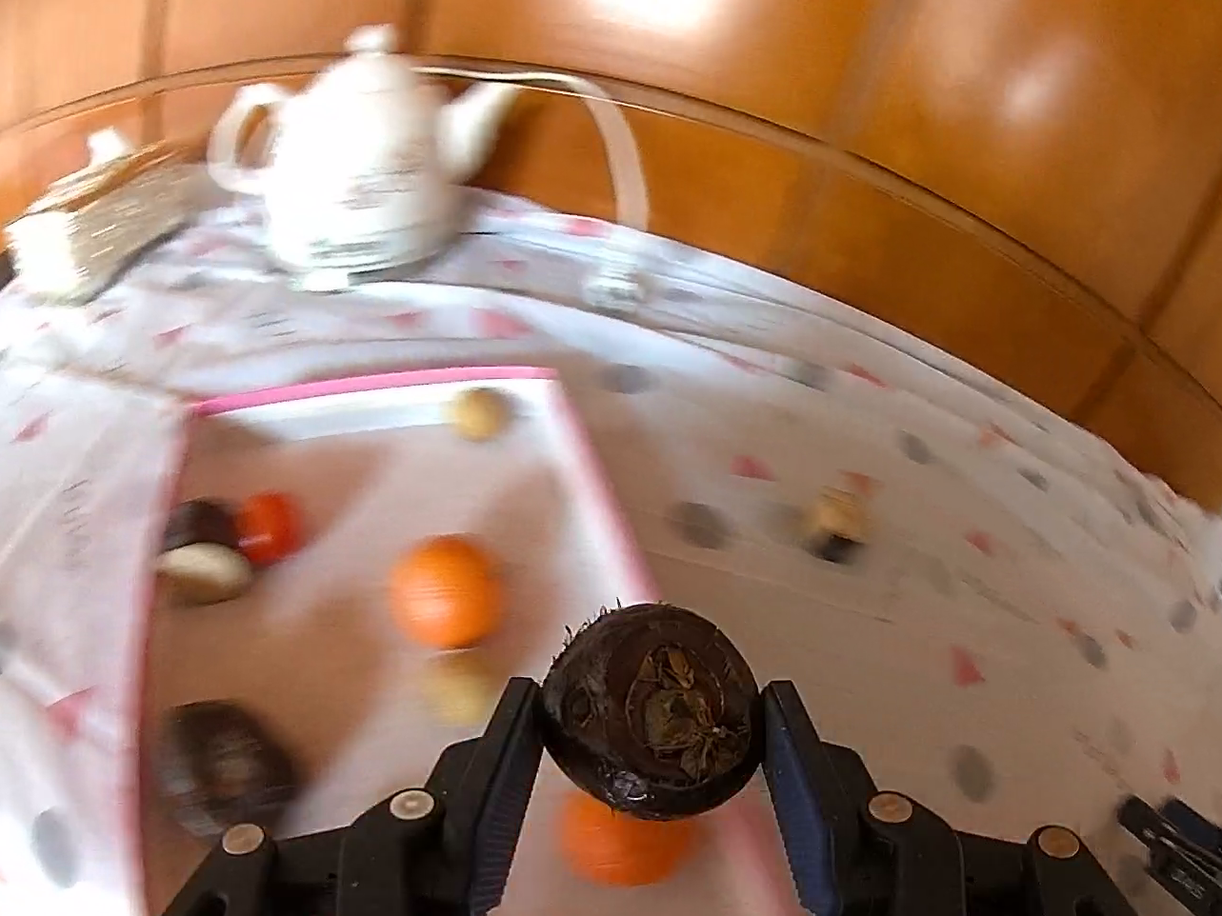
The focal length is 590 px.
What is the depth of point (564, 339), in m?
0.348
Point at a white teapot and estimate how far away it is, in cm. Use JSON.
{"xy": [358, 161], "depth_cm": 29.0}
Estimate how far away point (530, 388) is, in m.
0.282
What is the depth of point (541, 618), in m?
0.224
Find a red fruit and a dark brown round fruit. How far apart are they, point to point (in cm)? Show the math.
Red fruit: at (270, 526), depth ≈ 19.2 cm
Dark brown round fruit: at (651, 712), depth ≈ 10.2 cm
Difference in the image plane ≈ 15.0 cm
Depth difference = 19.2 − 10.2 = 9.0 cm
Straight-line distance = √(difference in the image plane² + depth difference²) = √(15.0² + 9.0²) = 17.5 cm
